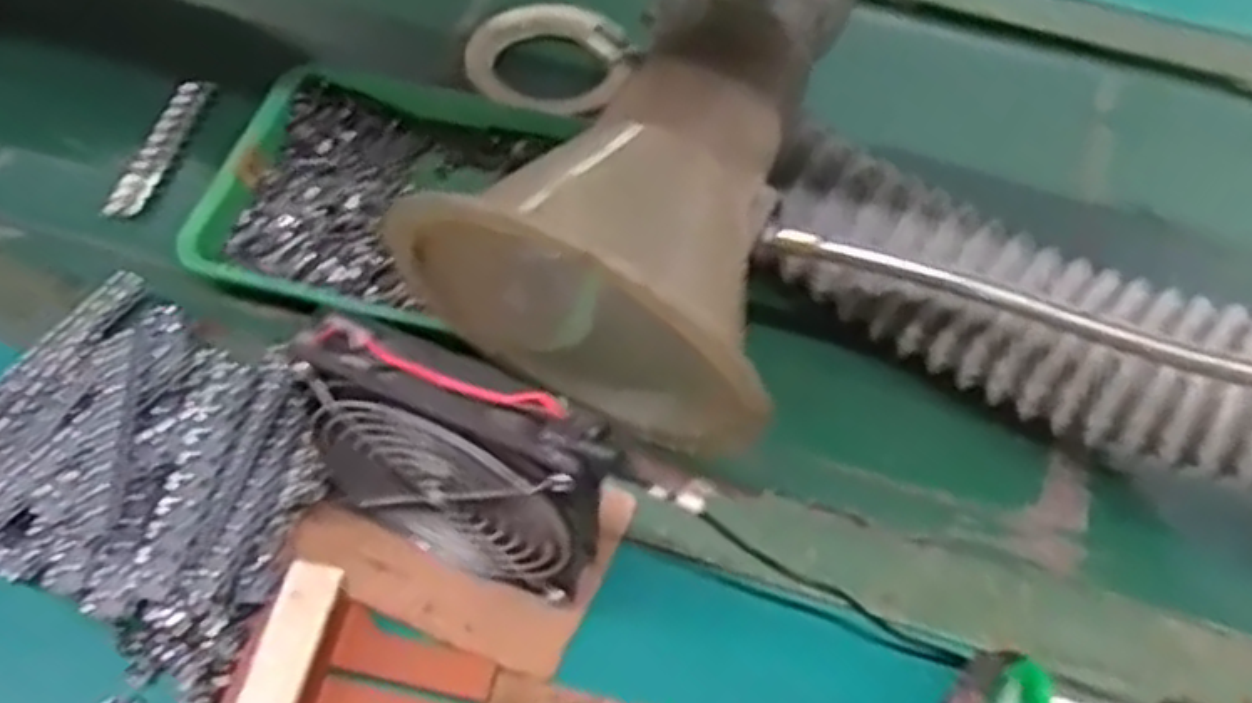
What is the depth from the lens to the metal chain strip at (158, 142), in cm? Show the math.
Edges: (205, 81), (116, 220)
Actual size across the line of sight: about 9.3 cm
Size in pixels = sqrt((205 - 116)^2 + (220 - 81)^2) = 165 px
Focal length: about 1090 px
Distance = focal length * actual size / size in pixels = 1090 * 9.3 / 165 = 61.4 cm
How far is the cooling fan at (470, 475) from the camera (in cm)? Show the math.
Edges: (293, 365), (599, 515)
Actual size across the line of sight: about 13.5 cm
Size in pixels = sqrt((599 - 293)^2 + (515 - 365)^2) = 341 px
Distance = focal length * actual size / size in pixels = 1090 * 13.5 / 341 = 43.2 cm
